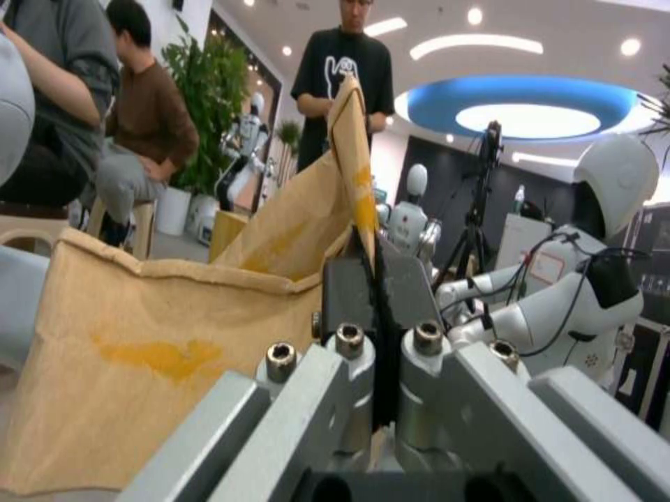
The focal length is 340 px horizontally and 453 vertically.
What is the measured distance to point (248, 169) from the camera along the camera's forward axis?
136.75 inches

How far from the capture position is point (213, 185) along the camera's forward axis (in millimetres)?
3353

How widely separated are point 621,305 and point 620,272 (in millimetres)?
56

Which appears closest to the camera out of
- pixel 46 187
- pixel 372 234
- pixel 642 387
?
pixel 372 234

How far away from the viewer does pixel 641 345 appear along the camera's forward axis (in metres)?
1.633

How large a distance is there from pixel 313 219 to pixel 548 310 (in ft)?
2.656

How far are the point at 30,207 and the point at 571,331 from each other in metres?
1.535

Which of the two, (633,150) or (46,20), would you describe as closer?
(633,150)

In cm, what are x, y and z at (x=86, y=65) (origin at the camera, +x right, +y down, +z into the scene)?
(-84.3, -46.9, 112.6)

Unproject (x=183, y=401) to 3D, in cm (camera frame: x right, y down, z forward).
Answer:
(-7.0, 5.1, 15.3)

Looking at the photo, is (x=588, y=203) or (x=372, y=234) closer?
(x=372, y=234)

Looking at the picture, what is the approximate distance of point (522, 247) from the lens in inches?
88.09

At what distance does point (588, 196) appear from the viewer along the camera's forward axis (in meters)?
0.967

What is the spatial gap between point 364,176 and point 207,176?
3468 millimetres

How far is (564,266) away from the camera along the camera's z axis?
888 millimetres

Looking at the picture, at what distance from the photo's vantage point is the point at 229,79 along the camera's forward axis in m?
3.345

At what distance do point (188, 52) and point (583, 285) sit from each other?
348.6 centimetres

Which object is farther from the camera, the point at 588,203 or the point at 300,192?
the point at 588,203

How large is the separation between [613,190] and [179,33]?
385.3 centimetres

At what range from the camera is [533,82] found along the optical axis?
4.240 metres

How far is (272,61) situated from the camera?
19.038ft

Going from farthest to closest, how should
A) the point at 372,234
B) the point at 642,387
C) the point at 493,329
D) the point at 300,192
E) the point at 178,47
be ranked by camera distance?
the point at 178,47, the point at 642,387, the point at 493,329, the point at 300,192, the point at 372,234

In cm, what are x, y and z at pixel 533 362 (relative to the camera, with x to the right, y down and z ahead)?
(51.0, 21.6, 87.2)
